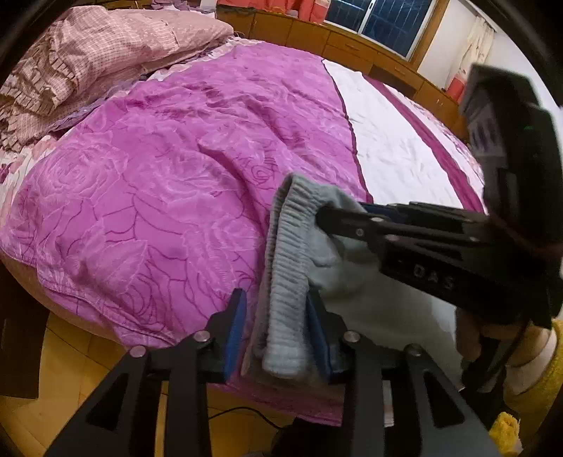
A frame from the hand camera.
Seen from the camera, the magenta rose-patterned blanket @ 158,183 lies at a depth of 15.9 centimeters.
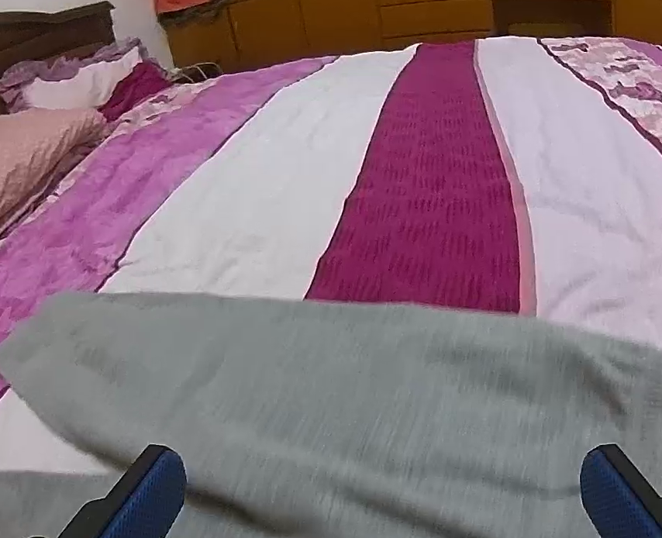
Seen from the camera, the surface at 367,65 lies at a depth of 121.1 centimeters.
